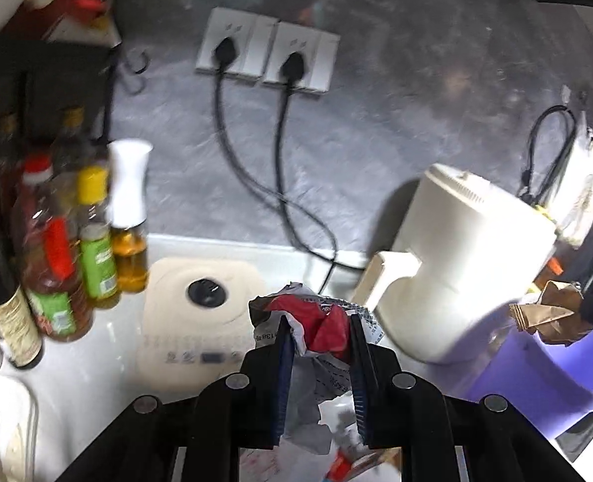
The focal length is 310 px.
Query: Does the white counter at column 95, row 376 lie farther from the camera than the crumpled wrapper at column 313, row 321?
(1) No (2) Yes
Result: (2) Yes
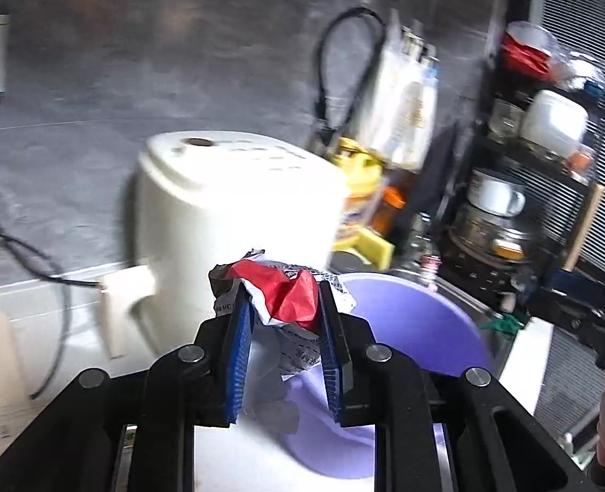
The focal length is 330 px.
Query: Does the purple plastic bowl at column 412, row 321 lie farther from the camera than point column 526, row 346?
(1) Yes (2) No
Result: (2) No
